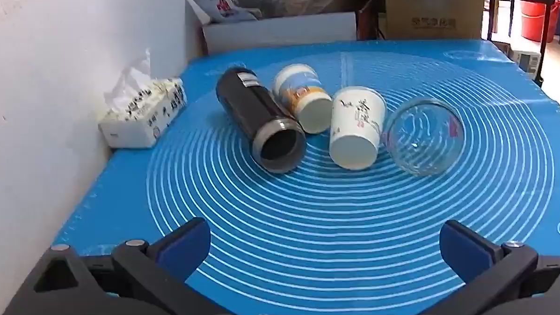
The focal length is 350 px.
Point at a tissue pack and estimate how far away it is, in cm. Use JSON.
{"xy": [135, 126], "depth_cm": 43.6}
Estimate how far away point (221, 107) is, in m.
0.54
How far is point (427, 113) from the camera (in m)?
0.47
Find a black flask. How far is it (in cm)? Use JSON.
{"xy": [276, 136], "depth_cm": 38.8}
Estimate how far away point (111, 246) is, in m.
0.30
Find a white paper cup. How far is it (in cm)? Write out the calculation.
Location: (359, 109)
Opposite edges: (351, 169), (361, 87)
Apparent size = sqrt((361 - 351)**2 + (169 - 87)**2) = 83 px
True size ~ 9.8 cm
Depth = focal length * true size / apparent size = 350 * 9.8 / 83 = 41.3 cm
